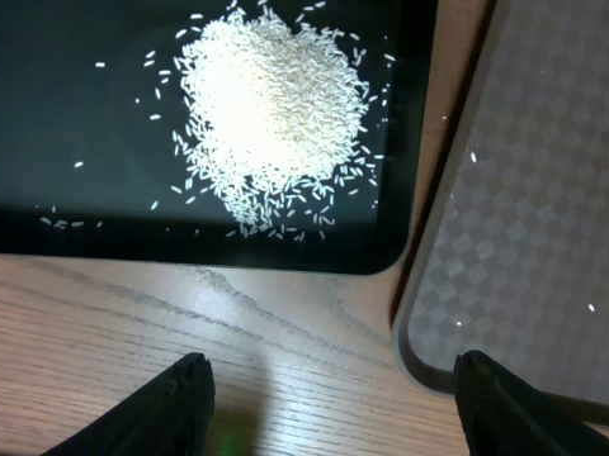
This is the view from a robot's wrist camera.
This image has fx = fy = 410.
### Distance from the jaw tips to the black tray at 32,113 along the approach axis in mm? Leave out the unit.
172

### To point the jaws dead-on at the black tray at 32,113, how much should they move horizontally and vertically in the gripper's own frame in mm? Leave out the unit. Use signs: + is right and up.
-173, +28

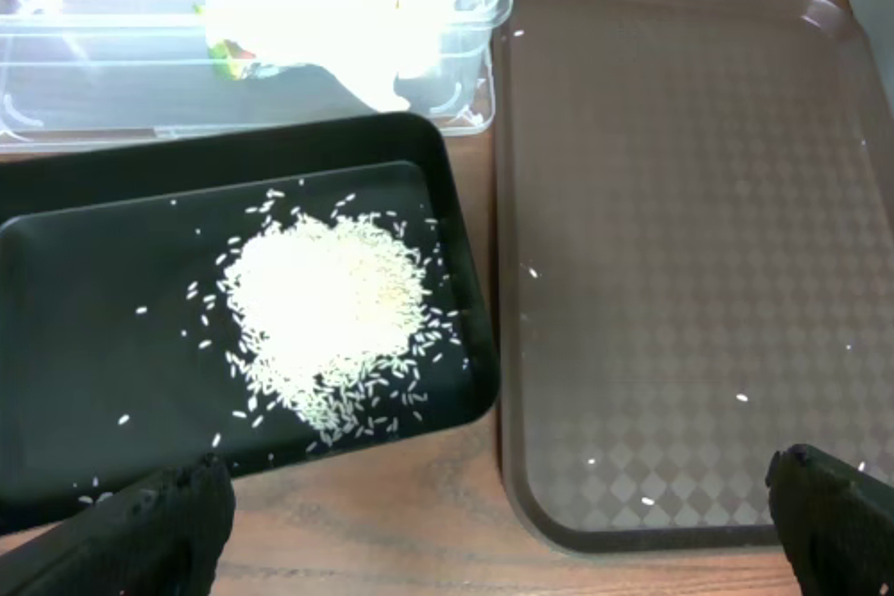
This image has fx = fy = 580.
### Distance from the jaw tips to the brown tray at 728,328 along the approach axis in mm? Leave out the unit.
244

